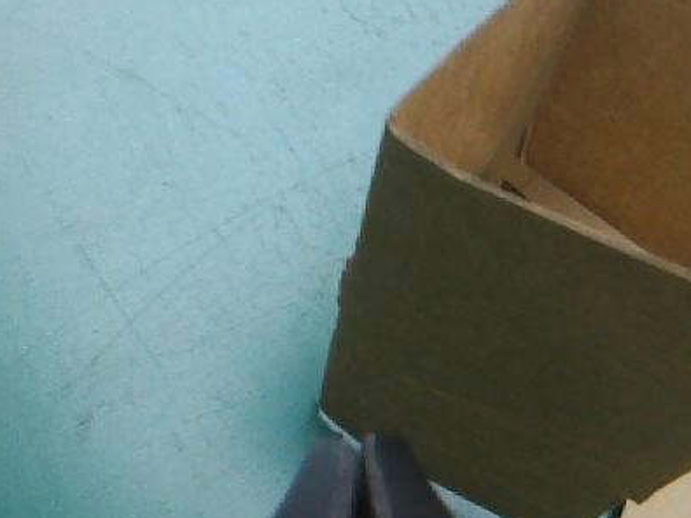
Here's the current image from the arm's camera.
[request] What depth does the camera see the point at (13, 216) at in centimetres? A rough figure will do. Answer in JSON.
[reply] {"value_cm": 33}
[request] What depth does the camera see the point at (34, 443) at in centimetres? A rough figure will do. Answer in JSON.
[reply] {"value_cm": 30}
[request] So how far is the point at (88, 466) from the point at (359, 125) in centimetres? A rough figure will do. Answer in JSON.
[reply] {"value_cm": 18}
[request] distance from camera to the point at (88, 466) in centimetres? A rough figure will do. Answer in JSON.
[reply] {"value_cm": 30}
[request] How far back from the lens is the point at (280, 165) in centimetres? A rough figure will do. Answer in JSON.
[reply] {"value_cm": 36}
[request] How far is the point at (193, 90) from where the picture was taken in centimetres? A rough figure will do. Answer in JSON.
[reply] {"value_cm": 36}
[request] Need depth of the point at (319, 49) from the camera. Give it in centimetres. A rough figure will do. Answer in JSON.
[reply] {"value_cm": 39}
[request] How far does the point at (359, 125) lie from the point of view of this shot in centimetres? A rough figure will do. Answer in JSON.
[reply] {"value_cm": 38}
